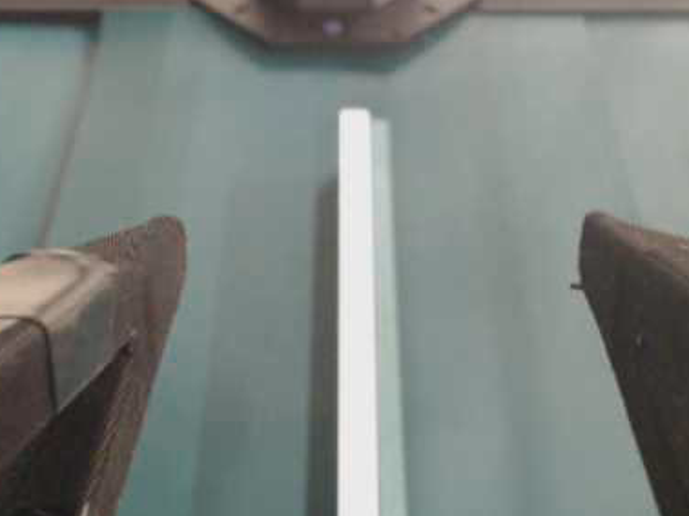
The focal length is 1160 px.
Depth estimate for the spot at pixel (312,507), please. A rough figure will do.
=> 49 cm.
Camera distance of the spot at pixel (533,95)? A rough figure will do.
=> 68 cm.
which of the board at (358,389) and the spot at pixel (673,115) does the camera see from farther away
=> The spot at pixel (673,115).
